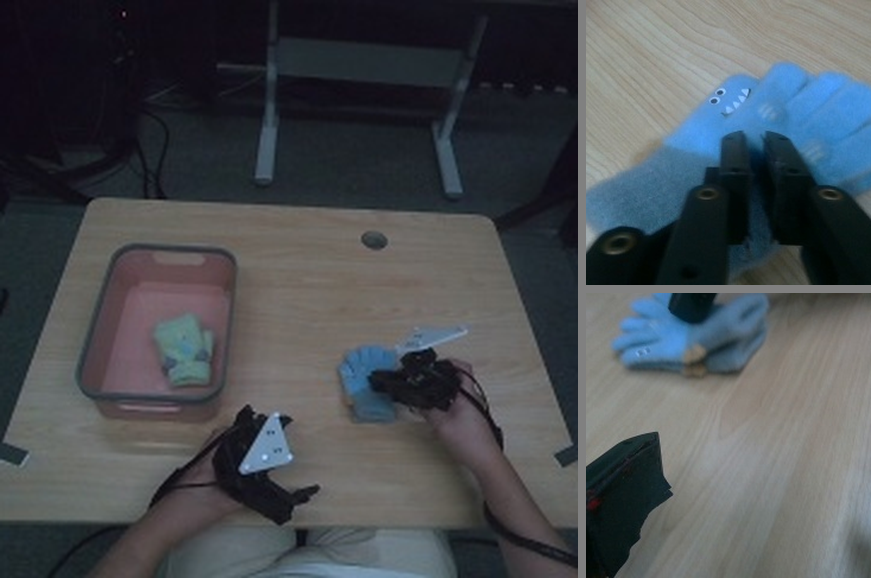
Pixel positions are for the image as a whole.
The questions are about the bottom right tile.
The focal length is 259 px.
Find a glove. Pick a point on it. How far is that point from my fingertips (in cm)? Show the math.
Where the fingertips would meet: pixel (782, 452), depth ≈ 11.4 cm
Glove: pixel (735, 333), depth ≈ 17.7 cm
Ahead = object depth - fingertip depth = 17.7 - 11.4 = 6.3 cm
Right of the fingertips ≈ -2.7 cm
Down from the fingertips ≈ -7.8 cm
Distance = sqrt(ahead^2 + right^2 + down^2) = sqrt(6.3^2 + (-2.7)^2 + (-7.8)^2) = 10.4 cm
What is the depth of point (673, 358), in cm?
19.0
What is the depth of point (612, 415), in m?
0.177
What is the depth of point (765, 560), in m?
0.112
